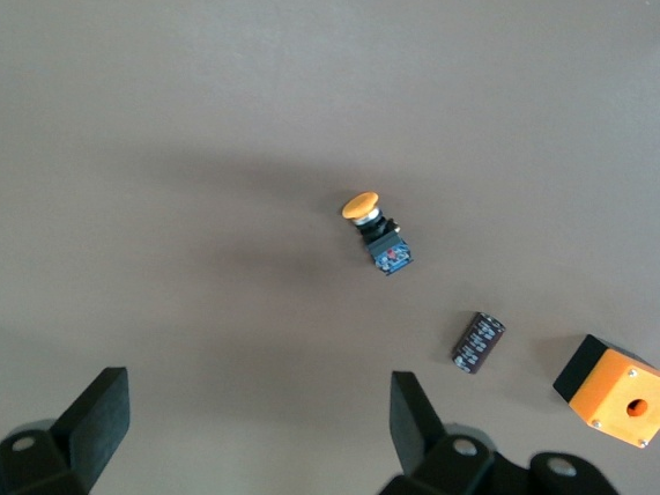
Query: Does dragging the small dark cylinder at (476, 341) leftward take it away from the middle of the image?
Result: no
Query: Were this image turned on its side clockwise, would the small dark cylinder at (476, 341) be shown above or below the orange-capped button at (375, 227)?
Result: below
